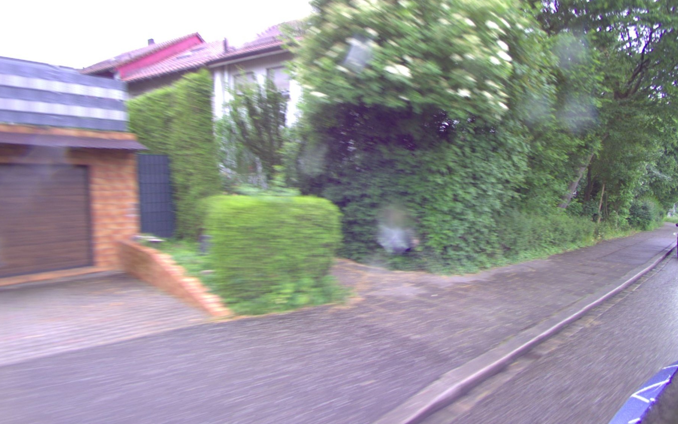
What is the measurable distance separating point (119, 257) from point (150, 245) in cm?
135

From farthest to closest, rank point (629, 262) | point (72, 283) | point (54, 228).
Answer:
1. point (629, 262)
2. point (54, 228)
3. point (72, 283)

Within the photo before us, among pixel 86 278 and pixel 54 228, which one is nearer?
pixel 86 278

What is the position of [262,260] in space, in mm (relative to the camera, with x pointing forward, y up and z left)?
(4575, -564, 920)

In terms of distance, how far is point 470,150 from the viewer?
21.5 feet

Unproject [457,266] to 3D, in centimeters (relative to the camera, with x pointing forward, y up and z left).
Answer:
(728, -102, -232)

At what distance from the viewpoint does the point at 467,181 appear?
6884mm

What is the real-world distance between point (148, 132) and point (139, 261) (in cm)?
361

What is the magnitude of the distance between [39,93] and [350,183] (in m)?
5.98

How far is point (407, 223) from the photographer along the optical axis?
705 cm

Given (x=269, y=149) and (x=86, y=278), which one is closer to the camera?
(x=86, y=278)

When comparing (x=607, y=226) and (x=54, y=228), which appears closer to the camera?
(x=54, y=228)

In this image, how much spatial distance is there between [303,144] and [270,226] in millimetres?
4761

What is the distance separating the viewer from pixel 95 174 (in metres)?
7.45

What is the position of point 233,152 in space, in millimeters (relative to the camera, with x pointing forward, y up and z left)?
(13082, 1992, 3644)

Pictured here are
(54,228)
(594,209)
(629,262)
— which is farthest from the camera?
(594,209)

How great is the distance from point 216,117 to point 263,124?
2227 millimetres

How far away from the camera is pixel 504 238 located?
28.0 feet

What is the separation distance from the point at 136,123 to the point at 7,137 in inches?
127

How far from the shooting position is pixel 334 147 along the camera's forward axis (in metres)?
7.75

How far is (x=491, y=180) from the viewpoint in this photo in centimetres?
698

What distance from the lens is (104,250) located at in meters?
7.60

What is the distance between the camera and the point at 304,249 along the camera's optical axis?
4956 mm
